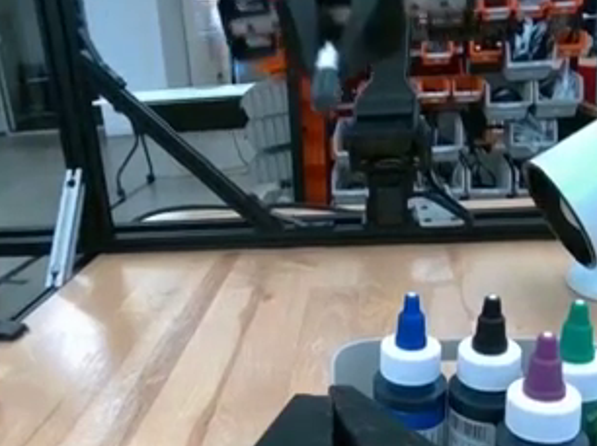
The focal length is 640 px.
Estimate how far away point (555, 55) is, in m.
2.043
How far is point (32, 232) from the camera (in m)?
0.839
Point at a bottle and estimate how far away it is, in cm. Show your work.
Location: (408, 384)
Edges: (379, 371), (439, 371)
Size in pixels = 439 - 379 = 60 px
Actual size ≈ 2.7 cm
Distance = focal length * actual size / size in pixels = 640 * 2.7 / 60 = 28.8 cm
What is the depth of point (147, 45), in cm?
454.5
